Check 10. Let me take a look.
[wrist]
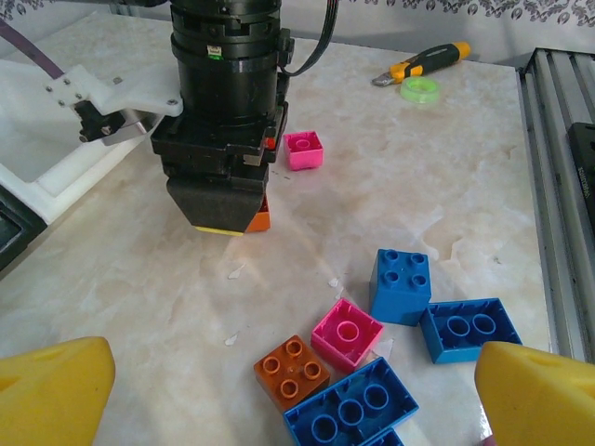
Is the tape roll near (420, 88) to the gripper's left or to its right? right
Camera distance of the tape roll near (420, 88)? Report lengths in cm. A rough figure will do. 44
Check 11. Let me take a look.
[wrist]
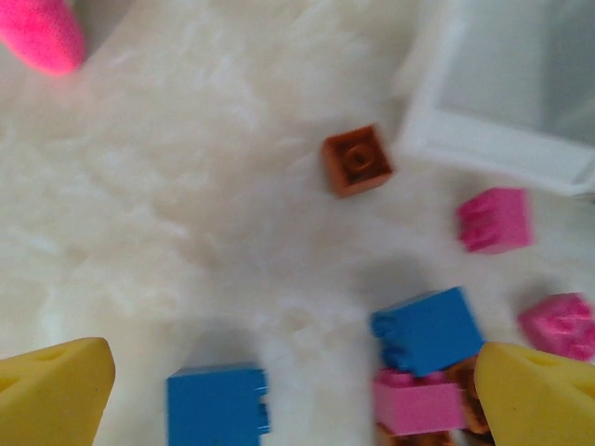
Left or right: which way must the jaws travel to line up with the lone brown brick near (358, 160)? right
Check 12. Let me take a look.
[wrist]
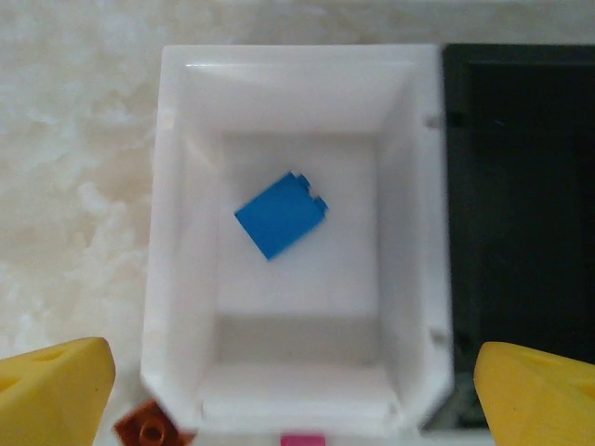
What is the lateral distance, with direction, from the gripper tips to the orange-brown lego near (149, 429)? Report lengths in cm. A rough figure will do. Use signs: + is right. -8
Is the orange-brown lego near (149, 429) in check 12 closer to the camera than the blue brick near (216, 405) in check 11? No
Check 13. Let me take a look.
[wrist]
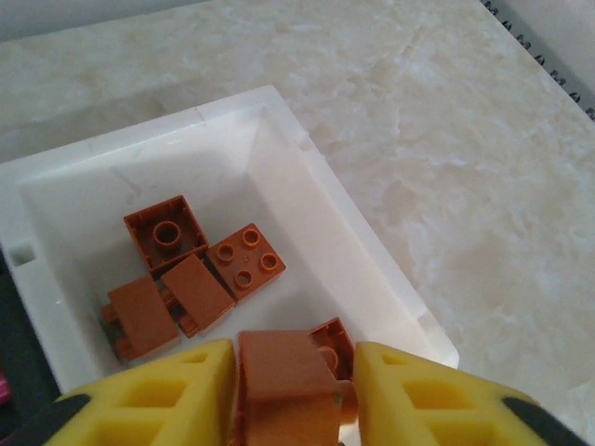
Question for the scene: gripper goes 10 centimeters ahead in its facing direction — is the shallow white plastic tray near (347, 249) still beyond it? No
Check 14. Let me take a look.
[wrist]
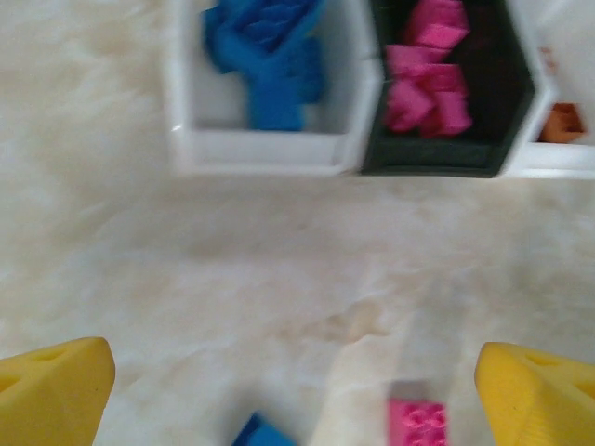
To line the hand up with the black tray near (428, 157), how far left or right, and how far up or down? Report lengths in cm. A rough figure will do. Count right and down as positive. [10, 0]
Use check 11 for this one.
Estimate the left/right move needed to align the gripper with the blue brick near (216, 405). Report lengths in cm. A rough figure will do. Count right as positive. -3
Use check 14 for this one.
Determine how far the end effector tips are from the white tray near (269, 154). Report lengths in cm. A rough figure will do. 16
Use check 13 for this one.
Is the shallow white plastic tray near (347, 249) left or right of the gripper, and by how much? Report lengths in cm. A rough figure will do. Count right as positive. 2
